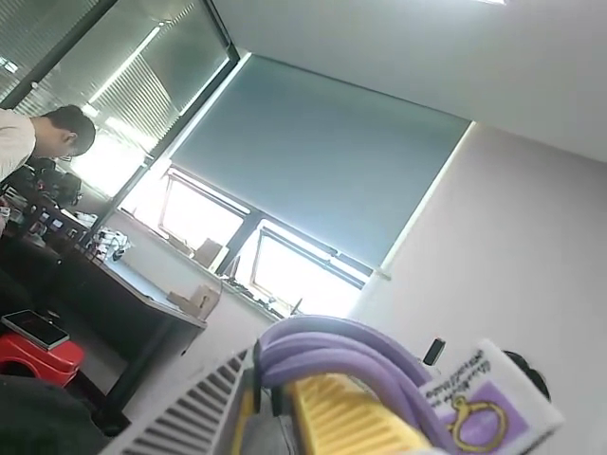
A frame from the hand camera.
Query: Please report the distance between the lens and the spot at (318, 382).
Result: 4.0 inches.
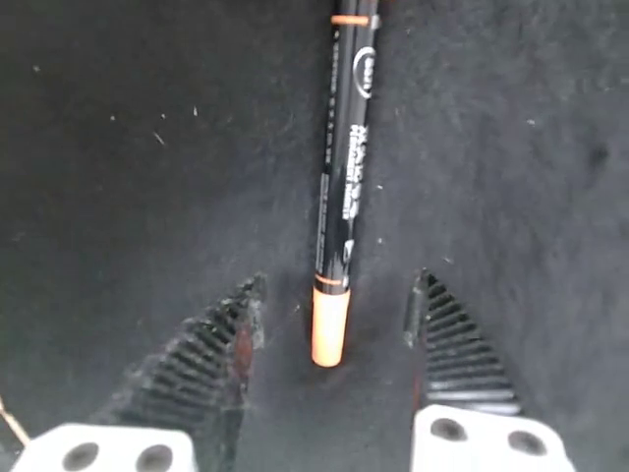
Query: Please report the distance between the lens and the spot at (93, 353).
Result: 6.9 inches.
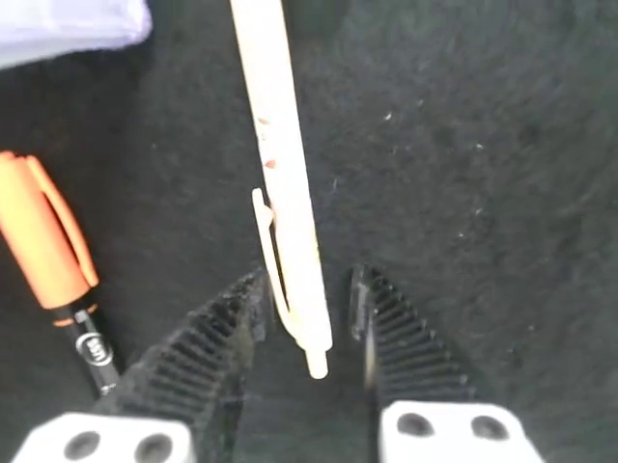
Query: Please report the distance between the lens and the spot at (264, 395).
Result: 6.2 inches.
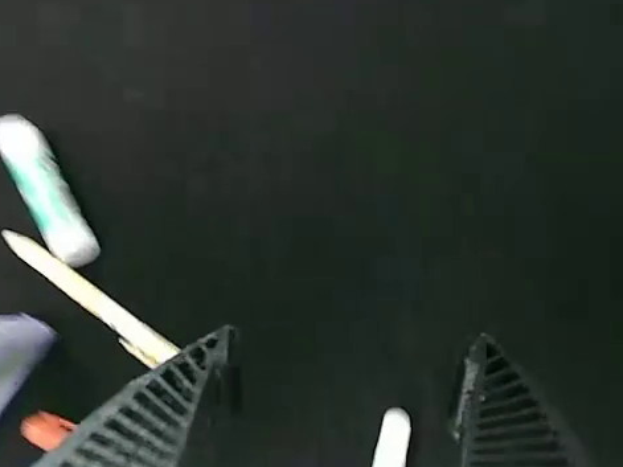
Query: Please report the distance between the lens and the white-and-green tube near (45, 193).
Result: 12.2 inches.
